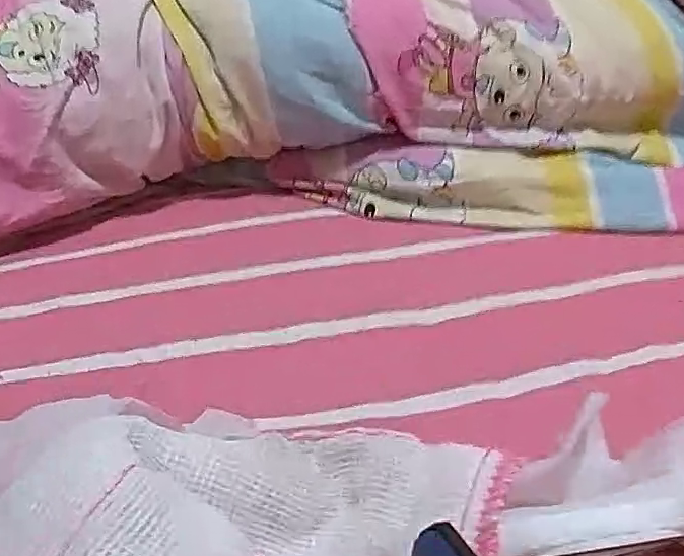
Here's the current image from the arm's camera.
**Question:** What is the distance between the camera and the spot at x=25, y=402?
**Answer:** 0.29 meters or so.

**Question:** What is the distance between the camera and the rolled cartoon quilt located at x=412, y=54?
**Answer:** 0.42 meters or so.

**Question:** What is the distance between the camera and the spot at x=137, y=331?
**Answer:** 0.34 meters or so.

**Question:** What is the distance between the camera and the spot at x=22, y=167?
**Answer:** 0.41 meters or so.

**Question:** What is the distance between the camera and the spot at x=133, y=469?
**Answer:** 0.15 meters or so.

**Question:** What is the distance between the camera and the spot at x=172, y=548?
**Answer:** 0.13 meters or so.

